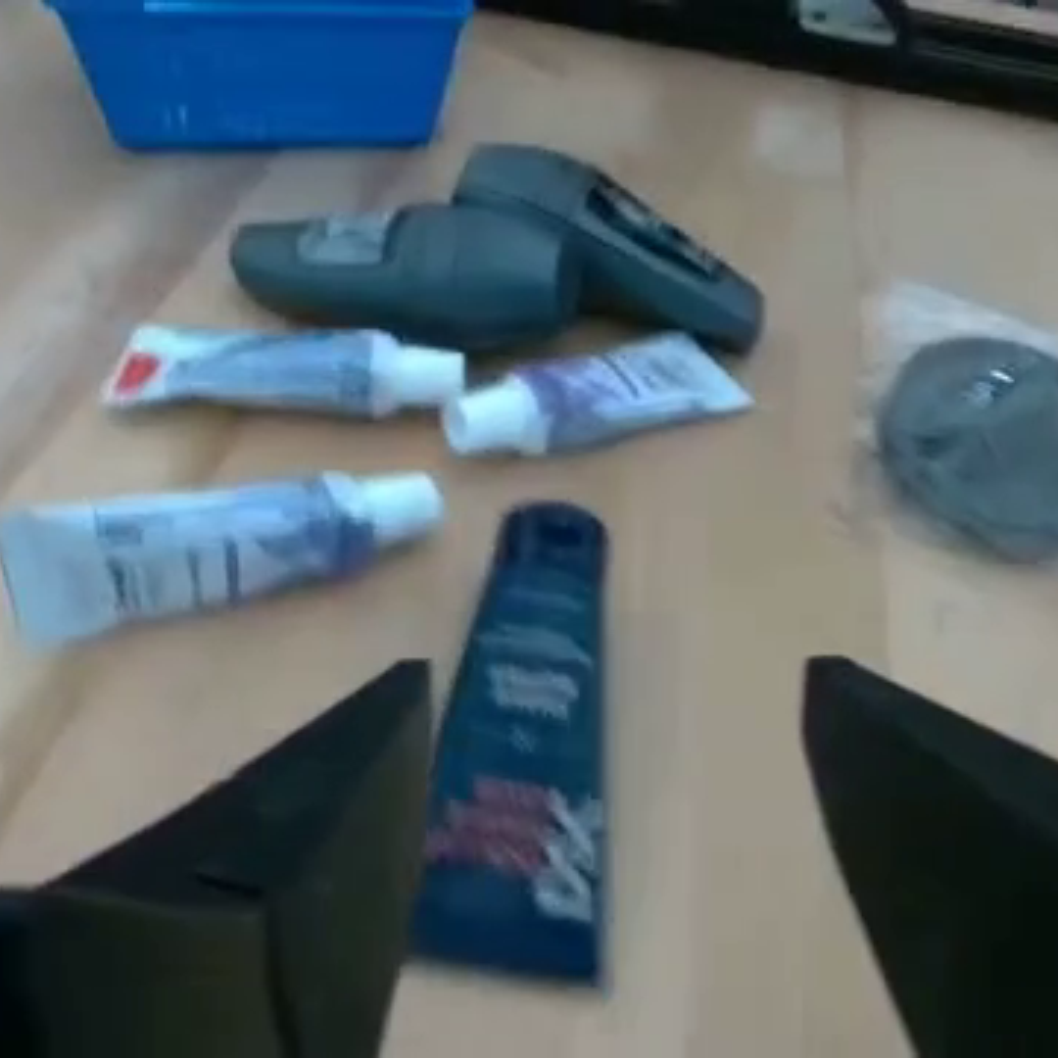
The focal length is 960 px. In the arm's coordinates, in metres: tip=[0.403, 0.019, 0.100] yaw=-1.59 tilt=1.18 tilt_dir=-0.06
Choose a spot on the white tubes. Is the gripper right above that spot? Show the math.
White tubes: at (216, 545)
Spot straight below the gripper: (520, 1028)
Offset right in the picture ≈ -0.074 m
Offset up in the picture ≈ 0.091 m
Picture right, in the arm's axes = (cos(yaw), sin(yaw)) = (cos(-1.59), sin(-1.59)) = (-0.019, -1.000)
Picture up, in the arm's axes = (-sin(yaw), cos(yaw)) = (1.000, -0.019)
Move = offset right * picture right + offset up * picture up = -0.074 * (-0.019, -1.000) + 0.091 * (1.000, -0.019) = (0.092, 0.072) m
New position = tip + move = (0.403, 0.019) + (0.092, 0.072) = (0.495, 0.091) m
Length of the move = sqrt(0.092^2 + 0.072^2) = 0.117 m
Lined up (within 0.02 m)? 0.117 >= 0.02, so no
